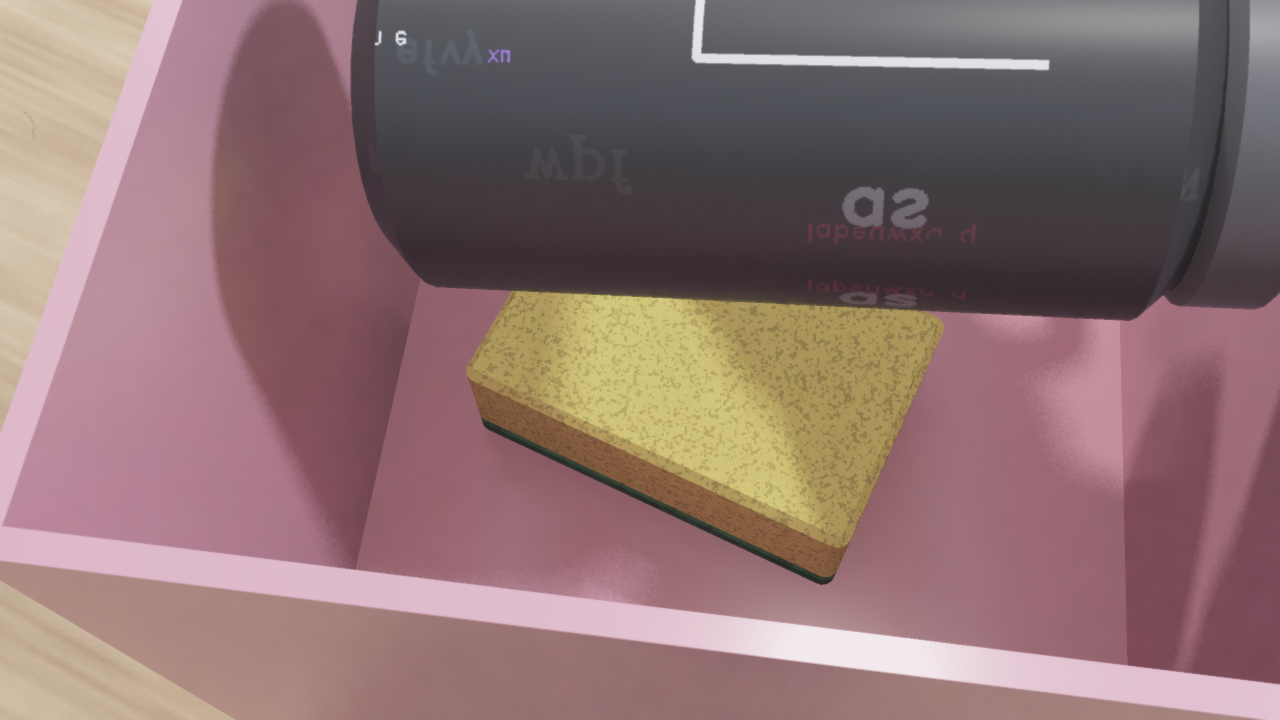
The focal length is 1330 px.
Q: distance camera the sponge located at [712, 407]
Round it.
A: about 31 centimetres
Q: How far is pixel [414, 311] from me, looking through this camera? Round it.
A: about 37 centimetres
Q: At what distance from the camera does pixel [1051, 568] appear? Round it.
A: about 33 centimetres
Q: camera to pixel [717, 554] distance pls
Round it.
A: about 34 centimetres
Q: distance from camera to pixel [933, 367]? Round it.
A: about 36 centimetres
